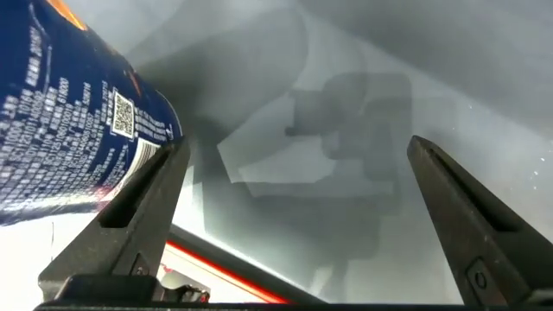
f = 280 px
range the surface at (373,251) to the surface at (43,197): 13.4 cm
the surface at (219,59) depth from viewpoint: 15.0 cm
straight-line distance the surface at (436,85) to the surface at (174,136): 14.4 cm
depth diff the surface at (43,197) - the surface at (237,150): -6.8 cm
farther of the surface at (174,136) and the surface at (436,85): the surface at (436,85)
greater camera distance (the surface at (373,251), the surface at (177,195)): the surface at (373,251)
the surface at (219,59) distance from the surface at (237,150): 5.1 cm
